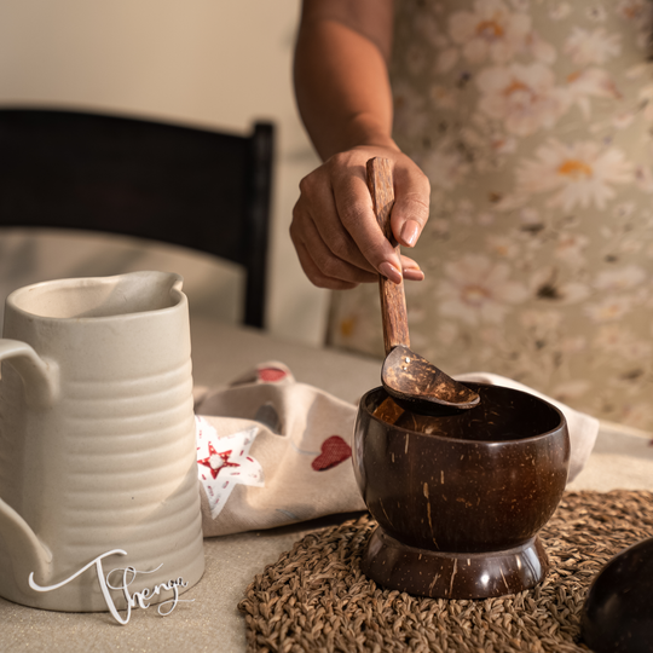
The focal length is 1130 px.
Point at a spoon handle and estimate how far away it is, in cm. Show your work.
Position in the image: (385, 285)
Opposite edges: (377, 157), (397, 344)
Size in pixels = sqrt((397 - 377)**2 + (344 - 157)**2) = 188 px
True size ~ 11.8 cm
Distance = focal length * true size / size in pixels = 1130 * 11.8 / 188 = 70.9 cm
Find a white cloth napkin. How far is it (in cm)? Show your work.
Position in the image: (296, 449)
Opposite edges: (198, 460), (594, 420)
Size in pixels = sqrt((594 - 198)**2 + (460 - 420)**2) = 398 px
True size ~ 25.6 cm
Distance = focal length * true size / size in pixels = 1130 * 25.6 / 398 = 72.7 cm
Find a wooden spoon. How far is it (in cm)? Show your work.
Position in the image: (397, 339)
Opposite edges: (368, 162), (428, 414)
Size in pixels = sqrt((428 - 368)**2 + (414 - 162)**2) = 259 px
True size ~ 15.5 cm
Distance = focal length * true size / size in pixels = 1130 * 15.5 / 259 = 67.6 cm
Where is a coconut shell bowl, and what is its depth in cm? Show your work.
Position in the image: (460, 492)
Opposite edges: (363, 562), (564, 417)
Size in pixels = sqrt((564 - 363)**2 + (562 - 417)**2) = 248 px
True size ~ 13.1 cm
Distance = focal length * true size / size in pixels = 1130 * 13.1 / 248 = 59.7 cm
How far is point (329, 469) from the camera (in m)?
0.724
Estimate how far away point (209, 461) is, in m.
0.696
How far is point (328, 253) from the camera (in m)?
0.794
